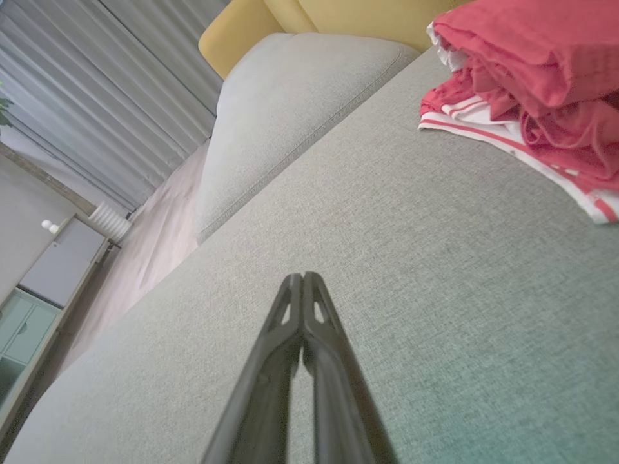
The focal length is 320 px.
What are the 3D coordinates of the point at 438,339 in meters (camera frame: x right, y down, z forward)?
(0.061, 0.051, 0.149)

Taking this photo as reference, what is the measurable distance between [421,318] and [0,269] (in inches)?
123.27

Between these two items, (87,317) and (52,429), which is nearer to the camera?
(52,429)

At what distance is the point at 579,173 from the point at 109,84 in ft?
13.016

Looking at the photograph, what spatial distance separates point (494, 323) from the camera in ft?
0.457

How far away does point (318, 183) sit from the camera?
0.315m

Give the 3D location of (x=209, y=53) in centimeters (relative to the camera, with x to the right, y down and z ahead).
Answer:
(-75.7, -135.0, 248.0)

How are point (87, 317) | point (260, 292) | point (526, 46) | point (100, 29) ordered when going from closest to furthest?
point (526, 46) → point (260, 292) → point (87, 317) → point (100, 29)

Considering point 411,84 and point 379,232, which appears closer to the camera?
point 379,232

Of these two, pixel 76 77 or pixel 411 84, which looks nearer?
pixel 411 84

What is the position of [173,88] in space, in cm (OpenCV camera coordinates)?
(-138.6, -146.2, 330.3)

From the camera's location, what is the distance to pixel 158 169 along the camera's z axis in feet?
12.044

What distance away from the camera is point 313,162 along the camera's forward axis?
14.42 inches

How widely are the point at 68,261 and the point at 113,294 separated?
602mm

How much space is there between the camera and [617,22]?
12.4 cm

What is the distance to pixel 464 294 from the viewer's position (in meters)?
0.155

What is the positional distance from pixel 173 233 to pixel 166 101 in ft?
6.477

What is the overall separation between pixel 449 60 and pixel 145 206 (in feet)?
12.426

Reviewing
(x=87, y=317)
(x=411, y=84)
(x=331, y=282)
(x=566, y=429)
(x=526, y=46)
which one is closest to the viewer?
(x=566, y=429)

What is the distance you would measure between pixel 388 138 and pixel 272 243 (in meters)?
0.138

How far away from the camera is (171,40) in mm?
3093

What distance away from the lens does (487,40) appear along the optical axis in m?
0.161

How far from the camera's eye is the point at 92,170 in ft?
11.601
